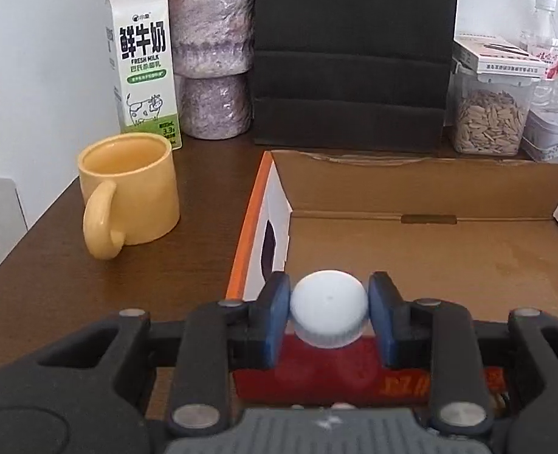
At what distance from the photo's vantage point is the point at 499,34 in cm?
58.5

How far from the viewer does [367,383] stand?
0.826 feet

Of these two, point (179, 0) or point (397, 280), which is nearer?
point (397, 280)

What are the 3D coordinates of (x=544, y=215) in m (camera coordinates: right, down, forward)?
(0.286, -0.006, 0.432)

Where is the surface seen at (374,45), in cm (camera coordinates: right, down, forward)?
(11.7, -22.5, 52.4)

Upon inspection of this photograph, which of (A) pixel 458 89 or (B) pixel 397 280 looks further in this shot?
(A) pixel 458 89

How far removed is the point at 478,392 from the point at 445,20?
535mm

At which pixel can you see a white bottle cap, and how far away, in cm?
[329, 308], 12.4 cm

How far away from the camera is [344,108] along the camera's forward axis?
1.883ft

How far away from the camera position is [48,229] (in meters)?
0.443

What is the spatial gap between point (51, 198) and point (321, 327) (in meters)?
0.892

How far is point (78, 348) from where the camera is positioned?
8.7 cm

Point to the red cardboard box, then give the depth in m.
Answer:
[431,252], 0.403 m

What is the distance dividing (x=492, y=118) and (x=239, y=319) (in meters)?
0.550

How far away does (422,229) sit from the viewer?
0.431 metres

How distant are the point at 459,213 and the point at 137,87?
16.06 inches

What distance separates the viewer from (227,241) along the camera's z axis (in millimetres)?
425

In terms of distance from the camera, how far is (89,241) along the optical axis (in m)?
0.357
